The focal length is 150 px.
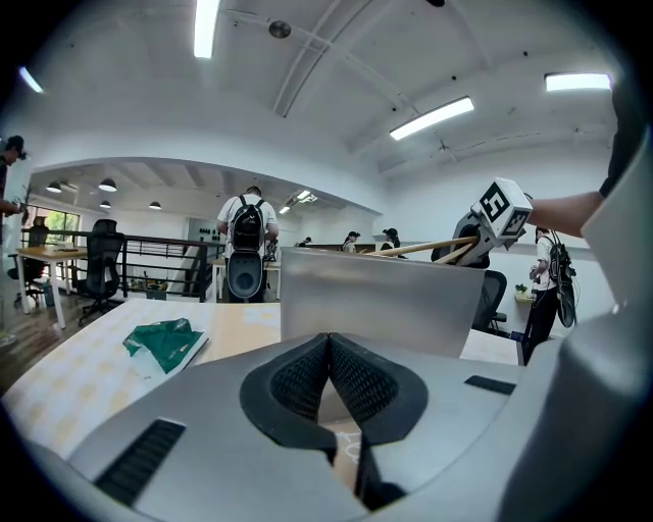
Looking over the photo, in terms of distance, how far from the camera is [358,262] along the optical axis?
137mm

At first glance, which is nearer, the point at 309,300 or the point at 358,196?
the point at 309,300

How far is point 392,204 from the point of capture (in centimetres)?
352.3

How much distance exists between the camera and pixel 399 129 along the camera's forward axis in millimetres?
1749

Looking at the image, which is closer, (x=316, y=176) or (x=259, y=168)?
(x=259, y=168)

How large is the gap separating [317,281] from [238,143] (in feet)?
9.982

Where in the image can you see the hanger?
(429, 246)

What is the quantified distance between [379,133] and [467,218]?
10.805ft

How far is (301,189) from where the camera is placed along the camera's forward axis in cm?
281.1

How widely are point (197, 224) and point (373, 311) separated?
7067mm

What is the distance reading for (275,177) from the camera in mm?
2397

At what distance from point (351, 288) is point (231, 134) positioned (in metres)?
3.180

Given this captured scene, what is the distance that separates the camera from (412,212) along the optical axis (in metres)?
3.096

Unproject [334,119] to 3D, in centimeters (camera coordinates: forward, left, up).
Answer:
(236.7, -17.1, 270.0)

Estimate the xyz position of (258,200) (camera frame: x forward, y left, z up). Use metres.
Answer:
(1.469, 0.688, 0.617)

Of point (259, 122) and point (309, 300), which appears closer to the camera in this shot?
point (309, 300)

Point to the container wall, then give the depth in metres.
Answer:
(383, 301), 0.145 metres

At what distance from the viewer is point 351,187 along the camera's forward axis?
10.354 ft

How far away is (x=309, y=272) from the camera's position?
13.8 centimetres
